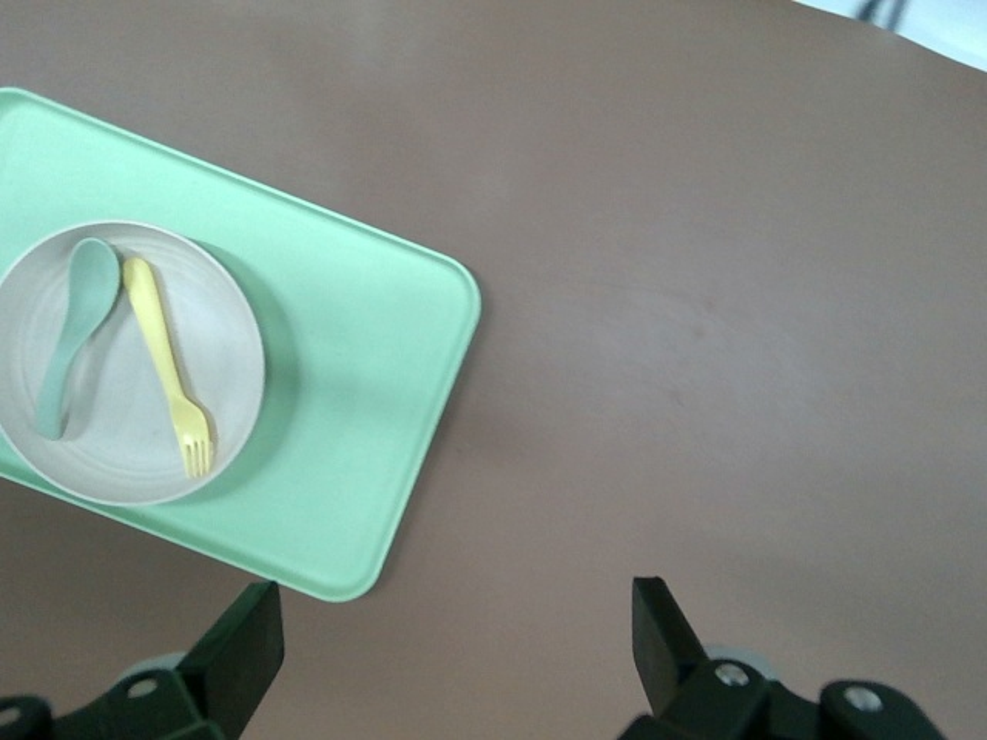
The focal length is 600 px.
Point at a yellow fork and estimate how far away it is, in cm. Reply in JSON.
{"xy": [190, 423], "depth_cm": 42.7}
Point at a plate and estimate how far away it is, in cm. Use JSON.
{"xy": [117, 458], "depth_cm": 43.4}
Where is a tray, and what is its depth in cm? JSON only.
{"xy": [367, 316], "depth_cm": 42.5}
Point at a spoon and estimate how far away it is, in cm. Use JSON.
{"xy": [94, 265], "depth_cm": 40.5}
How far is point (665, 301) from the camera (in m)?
0.423
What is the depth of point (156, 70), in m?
0.416
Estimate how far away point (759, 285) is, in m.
0.420
